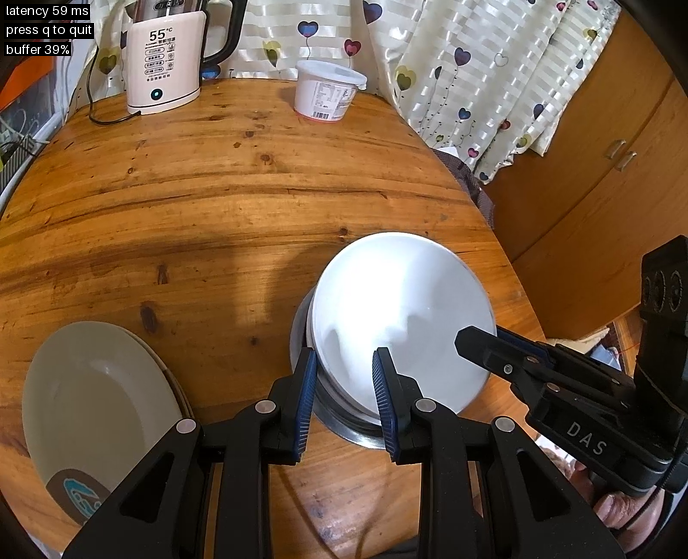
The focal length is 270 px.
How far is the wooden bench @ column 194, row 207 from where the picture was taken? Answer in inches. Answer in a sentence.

I'd say 8.7 inches.

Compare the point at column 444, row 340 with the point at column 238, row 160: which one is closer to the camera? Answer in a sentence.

The point at column 444, row 340 sits closer.

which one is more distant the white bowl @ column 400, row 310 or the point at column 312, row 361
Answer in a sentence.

My answer is the white bowl @ column 400, row 310.

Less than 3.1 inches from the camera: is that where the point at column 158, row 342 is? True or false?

false

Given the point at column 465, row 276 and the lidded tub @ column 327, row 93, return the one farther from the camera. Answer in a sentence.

The lidded tub @ column 327, row 93 is farther.

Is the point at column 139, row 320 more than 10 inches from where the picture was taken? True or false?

false

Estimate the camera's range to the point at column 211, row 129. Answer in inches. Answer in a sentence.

The point at column 211, row 129 sits about 11.4 inches away.

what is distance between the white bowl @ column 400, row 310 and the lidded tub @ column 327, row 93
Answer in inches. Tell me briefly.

About 13.8 inches, straight-line.

